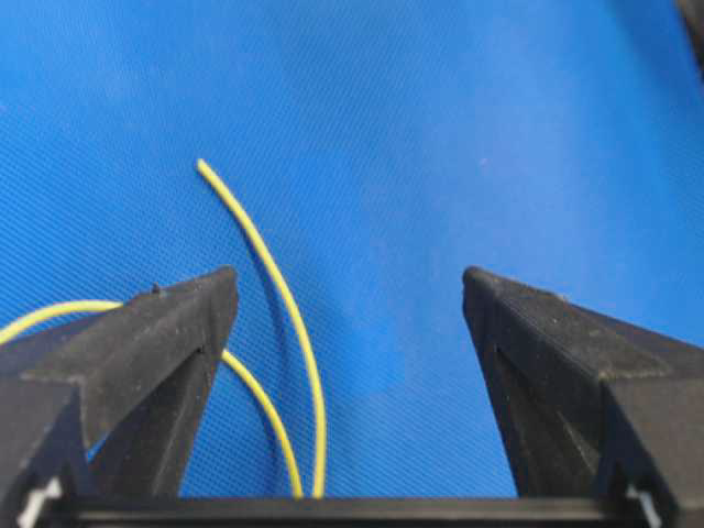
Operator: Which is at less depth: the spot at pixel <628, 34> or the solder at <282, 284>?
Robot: The solder at <282, 284> is in front.
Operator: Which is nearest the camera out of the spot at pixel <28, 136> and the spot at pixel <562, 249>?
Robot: The spot at pixel <28, 136>, by the look of it.
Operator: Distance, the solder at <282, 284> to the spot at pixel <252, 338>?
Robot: Estimated: 1.8 cm.
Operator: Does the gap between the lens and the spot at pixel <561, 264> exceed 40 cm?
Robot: nope
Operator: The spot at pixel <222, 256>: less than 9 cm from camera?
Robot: nope
